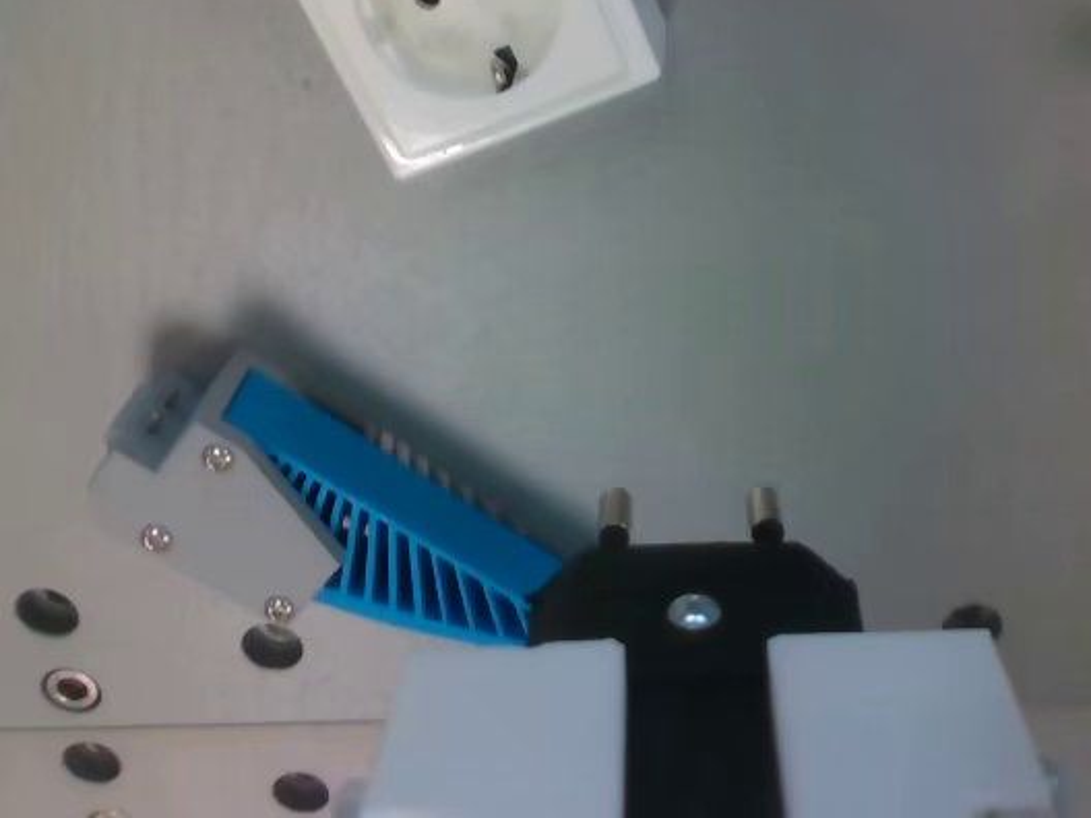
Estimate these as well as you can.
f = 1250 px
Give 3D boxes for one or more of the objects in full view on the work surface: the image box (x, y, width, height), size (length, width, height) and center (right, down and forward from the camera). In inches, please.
1. blue metal part: [225, 370, 335, 274]; [3.8, 1.3, 1.4]; [-1.7, 1.1, 13.6] in

